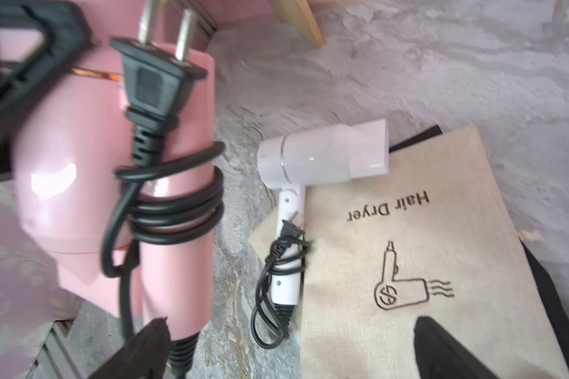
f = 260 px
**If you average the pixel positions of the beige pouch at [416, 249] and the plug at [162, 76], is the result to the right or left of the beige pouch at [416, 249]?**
left

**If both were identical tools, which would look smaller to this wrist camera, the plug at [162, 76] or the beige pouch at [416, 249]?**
the beige pouch

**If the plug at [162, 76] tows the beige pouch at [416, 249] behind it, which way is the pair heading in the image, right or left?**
left

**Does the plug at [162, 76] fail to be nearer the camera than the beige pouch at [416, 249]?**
no

